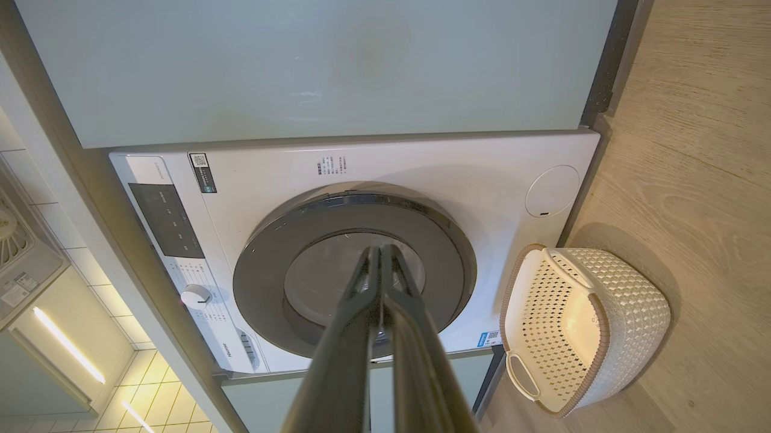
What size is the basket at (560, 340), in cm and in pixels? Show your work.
Physical span ~ 32.3 cm
Endpoints: (523, 394), (619, 258)
Span in the image = sqrt((619 - 523)**2 + (394 - 258)**2) = 166 px
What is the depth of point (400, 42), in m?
0.406
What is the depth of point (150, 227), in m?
0.495
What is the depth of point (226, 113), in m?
0.420
